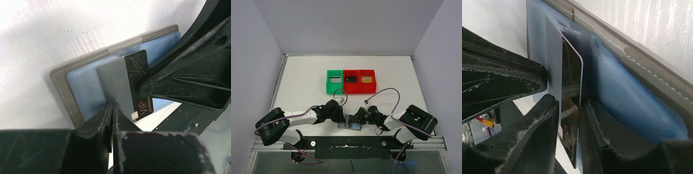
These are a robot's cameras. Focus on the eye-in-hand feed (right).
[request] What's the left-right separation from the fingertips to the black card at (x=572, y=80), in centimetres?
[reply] Right: 0.3 centimeters
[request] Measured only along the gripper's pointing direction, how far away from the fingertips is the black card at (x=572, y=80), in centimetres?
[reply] 0.9 centimeters
